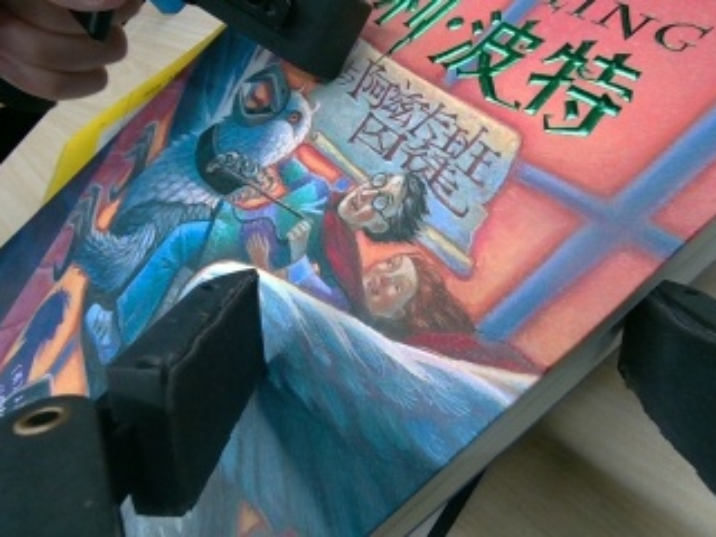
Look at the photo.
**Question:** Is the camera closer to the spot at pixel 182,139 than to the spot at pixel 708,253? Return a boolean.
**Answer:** False

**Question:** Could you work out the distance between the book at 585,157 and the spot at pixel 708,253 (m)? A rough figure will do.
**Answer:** 0.03

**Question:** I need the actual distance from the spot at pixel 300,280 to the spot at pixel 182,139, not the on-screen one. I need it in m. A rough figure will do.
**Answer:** 0.08

